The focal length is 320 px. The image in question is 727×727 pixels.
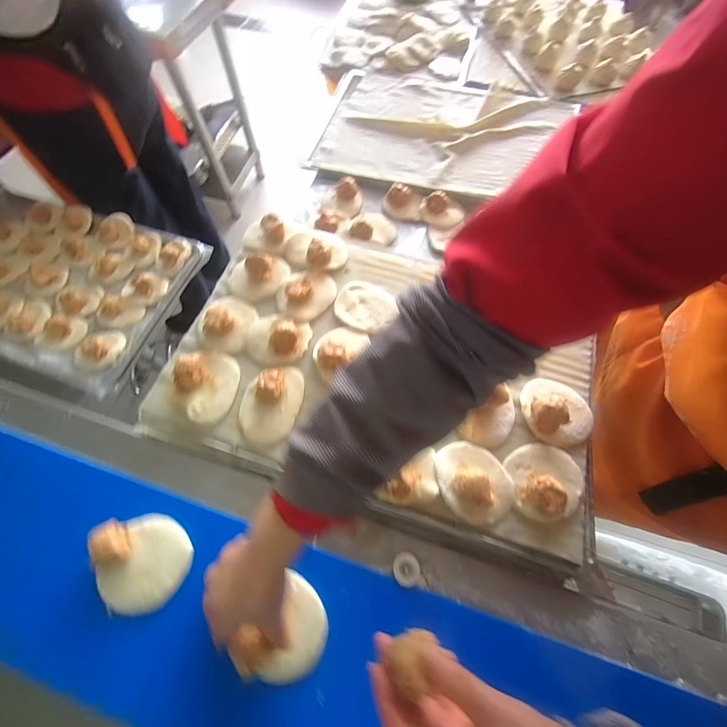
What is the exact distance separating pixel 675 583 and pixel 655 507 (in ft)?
2.999

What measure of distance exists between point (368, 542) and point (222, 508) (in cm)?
19.2

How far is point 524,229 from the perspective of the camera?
175 millimetres

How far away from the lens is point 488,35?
91.3 centimetres

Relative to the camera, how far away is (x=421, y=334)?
23.0cm

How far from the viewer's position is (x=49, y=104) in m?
0.658

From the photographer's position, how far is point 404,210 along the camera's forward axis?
26.40 inches

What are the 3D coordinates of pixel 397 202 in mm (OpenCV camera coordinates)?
(72, -339, 673)

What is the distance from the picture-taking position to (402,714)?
0.755 ft

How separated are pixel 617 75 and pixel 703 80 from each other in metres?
1.035

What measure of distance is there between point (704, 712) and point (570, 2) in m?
1.564

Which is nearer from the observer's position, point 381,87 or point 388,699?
point 388,699

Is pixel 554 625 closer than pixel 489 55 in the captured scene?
Yes

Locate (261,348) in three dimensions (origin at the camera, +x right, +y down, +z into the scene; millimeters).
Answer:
(-152, -22, 476)

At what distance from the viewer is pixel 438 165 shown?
27.79 inches

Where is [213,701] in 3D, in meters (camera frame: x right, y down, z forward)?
(-0.163, 0.367, 0.347)

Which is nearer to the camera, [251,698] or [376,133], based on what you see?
[251,698]

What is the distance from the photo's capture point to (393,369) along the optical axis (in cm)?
23.4

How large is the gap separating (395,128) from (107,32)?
0.607m

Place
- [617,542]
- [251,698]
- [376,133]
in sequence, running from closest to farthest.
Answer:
[251,698] → [376,133] → [617,542]

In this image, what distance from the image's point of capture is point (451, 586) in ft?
1.232

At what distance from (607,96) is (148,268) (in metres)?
1.239

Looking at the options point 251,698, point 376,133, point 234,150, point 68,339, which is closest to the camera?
point 251,698
